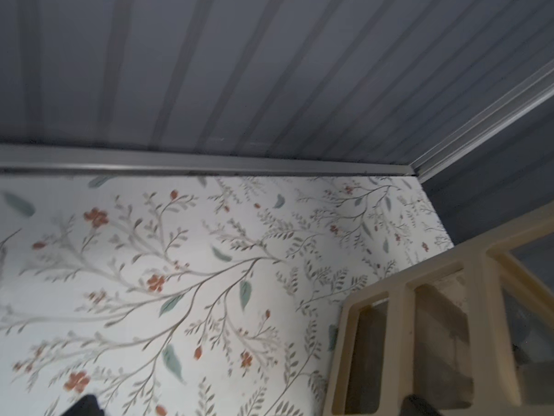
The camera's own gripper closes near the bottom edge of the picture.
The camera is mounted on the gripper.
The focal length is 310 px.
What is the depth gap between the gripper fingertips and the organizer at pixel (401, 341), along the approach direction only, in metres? around 0.136 m
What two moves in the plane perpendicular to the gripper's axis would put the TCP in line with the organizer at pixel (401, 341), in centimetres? right 13.0 cm; down 10.9 cm
